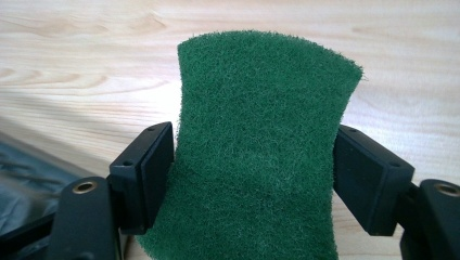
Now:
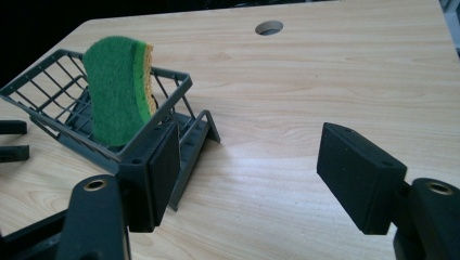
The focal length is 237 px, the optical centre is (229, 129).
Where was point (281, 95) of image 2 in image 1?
hidden
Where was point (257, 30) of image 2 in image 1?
out of view
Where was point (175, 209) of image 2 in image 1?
out of view
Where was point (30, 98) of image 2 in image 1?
out of view
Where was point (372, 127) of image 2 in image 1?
hidden
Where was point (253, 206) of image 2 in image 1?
out of view
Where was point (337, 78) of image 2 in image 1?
hidden
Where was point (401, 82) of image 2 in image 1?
[443, 82]
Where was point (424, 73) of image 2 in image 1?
out of view
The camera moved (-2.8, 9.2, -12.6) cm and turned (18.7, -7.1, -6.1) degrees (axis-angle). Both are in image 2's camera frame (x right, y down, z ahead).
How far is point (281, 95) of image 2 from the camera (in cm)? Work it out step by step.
Match in image 1: hidden, so can't triangulate
Depth ≈ 30.7 cm
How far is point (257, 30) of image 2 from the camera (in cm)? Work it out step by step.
Match in image 1: out of view, so can't triangulate
Depth ≈ 43.5 cm
